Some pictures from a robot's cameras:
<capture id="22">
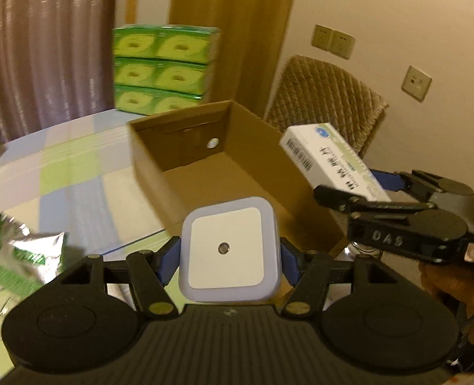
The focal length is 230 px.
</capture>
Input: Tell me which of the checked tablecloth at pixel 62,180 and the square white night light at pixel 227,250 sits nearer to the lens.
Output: The square white night light
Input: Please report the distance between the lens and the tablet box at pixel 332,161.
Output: Roughly 208 millimeters
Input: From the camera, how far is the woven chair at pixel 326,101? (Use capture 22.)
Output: Roughly 734 millimeters
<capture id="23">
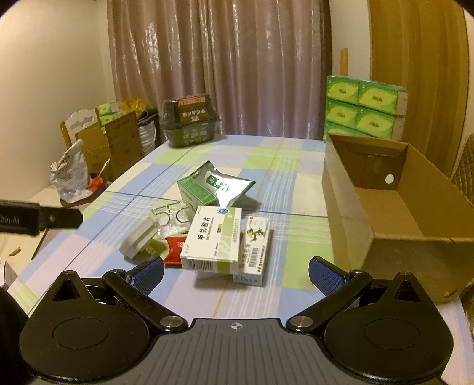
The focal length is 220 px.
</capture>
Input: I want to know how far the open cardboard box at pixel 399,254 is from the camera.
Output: Roughly 172 millimeters
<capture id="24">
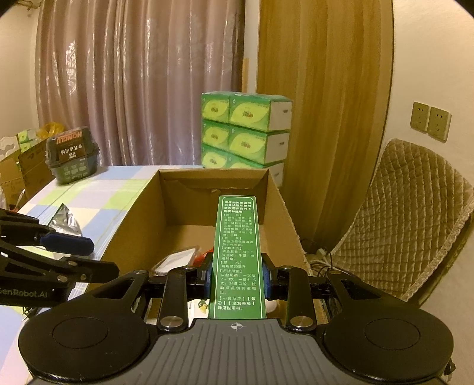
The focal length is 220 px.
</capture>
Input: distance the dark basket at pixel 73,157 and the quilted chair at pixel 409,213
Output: Roughly 1077 millimeters
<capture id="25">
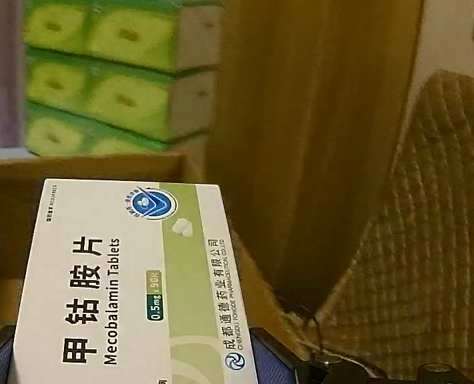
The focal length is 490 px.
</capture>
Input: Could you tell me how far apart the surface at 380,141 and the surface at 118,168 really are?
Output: Roughly 642 millimeters
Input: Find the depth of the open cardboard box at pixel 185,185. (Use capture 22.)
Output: Roughly 437 millimeters
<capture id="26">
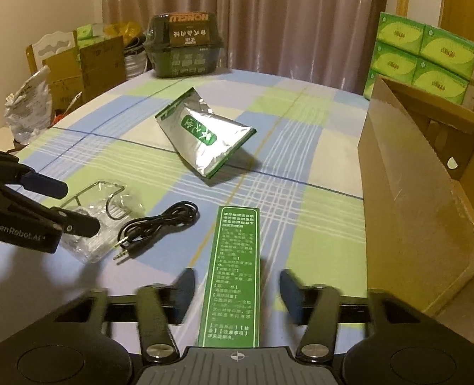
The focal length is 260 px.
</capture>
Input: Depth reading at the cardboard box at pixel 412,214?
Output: Roughly 148 millimeters
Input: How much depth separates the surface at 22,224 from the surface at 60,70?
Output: Roughly 825 millimeters
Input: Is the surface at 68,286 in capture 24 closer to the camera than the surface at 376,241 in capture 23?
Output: Yes
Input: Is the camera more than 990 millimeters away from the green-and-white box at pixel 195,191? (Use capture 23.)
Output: No
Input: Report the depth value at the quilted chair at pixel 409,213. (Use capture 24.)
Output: Roughly 500 millimeters
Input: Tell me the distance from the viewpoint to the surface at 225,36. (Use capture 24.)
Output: Roughly 1144 millimeters
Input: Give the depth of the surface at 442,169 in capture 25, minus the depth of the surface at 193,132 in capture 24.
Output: -784 millimeters
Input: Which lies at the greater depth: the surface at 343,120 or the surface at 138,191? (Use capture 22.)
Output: The surface at 343,120
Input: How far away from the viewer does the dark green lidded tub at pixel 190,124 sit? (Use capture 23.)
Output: Roughly 708 millimeters
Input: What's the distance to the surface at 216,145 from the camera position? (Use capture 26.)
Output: Roughly 315 millimeters
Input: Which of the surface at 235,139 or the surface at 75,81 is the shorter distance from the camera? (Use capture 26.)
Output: The surface at 235,139
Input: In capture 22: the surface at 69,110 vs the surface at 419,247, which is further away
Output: The surface at 69,110
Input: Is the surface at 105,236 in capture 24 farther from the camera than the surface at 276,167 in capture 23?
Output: No
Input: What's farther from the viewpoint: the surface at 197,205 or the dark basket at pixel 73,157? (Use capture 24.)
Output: The dark basket at pixel 73,157
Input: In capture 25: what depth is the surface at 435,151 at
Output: Roughly 757 millimeters
